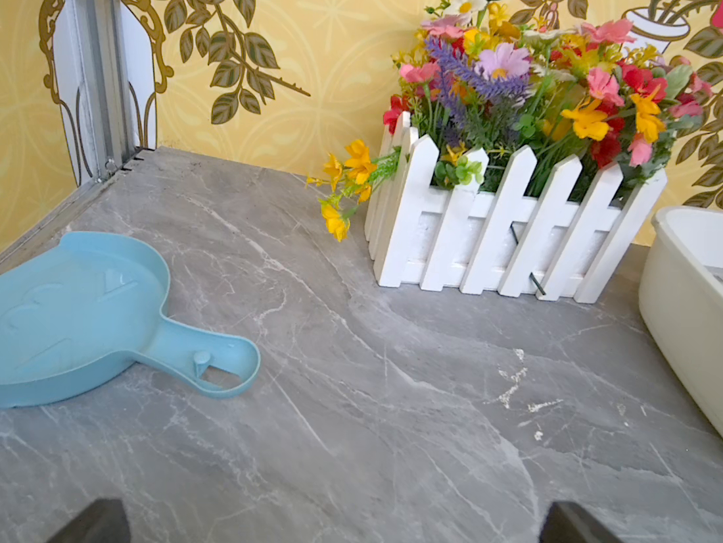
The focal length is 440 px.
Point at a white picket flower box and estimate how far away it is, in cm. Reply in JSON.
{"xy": [465, 239], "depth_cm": 34.9}
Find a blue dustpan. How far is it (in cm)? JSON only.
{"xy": [23, 343], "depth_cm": 26.1}
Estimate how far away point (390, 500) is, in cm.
22.5
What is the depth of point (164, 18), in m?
0.462
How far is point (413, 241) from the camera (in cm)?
34.3
